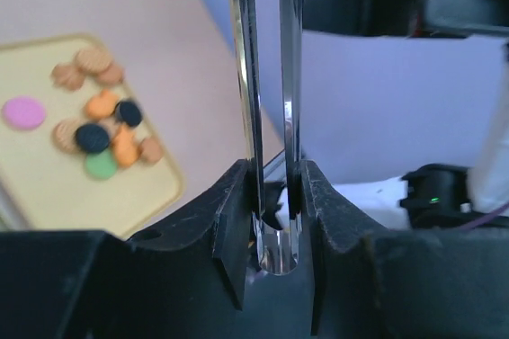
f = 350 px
For the orange cookie located at (93, 59), the width is 44 mm.
The pink cookie located at (22, 111) lies at roughly 451 mm from the camera.
Going straight from the orange cookie located at (93, 59) to the pink cookie located at (22, 111) covers 129 mm.
The distance between the lens and the black cookie located at (93, 138) is 487 mm.
